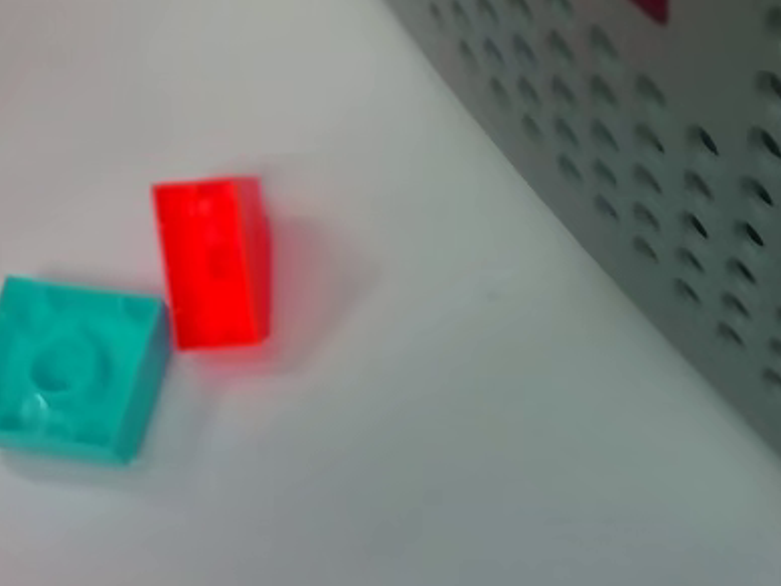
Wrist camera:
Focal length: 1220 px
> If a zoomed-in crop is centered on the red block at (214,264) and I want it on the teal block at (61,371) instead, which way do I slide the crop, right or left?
left
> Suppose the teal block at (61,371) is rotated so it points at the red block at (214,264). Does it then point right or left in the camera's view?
right
